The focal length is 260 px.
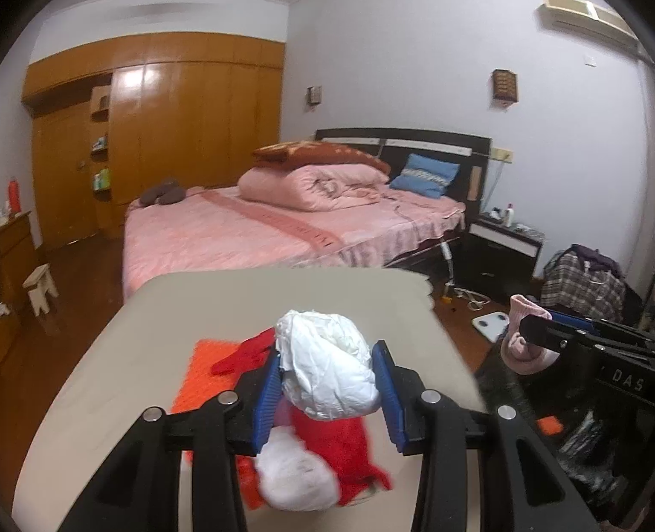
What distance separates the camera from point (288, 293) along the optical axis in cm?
44.6

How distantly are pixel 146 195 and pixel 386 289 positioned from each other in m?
1.86

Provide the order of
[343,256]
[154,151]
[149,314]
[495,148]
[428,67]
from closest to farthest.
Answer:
[149,314] → [343,256] → [495,148] → [428,67] → [154,151]

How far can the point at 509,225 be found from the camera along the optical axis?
1314 mm

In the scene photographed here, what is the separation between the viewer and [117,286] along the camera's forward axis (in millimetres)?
1454

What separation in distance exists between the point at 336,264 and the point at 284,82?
3.34 m

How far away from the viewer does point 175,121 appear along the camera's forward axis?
2.34 meters

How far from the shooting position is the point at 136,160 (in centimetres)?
219.9

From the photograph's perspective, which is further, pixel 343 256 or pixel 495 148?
pixel 495 148

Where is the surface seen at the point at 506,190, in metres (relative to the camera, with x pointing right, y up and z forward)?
(1.266, 0.557, 1.486)

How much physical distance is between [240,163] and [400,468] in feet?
11.67

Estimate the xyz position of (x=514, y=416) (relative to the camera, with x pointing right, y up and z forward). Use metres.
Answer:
(0.057, -0.045, 0.054)

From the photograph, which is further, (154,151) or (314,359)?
(154,151)

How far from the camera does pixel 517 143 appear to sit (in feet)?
4.33

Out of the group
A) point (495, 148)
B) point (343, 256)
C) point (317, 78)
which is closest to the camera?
point (343, 256)

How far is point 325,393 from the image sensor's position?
0.307 feet

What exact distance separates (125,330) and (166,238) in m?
0.65

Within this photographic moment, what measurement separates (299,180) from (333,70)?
7.181 feet

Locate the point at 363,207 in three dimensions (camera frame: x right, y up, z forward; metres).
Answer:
(0.190, 0.313, 1.374)

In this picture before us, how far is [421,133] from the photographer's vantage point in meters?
1.85

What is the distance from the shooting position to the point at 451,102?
159.1 centimetres

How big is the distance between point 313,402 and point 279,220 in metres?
1.05

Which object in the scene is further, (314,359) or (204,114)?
(204,114)
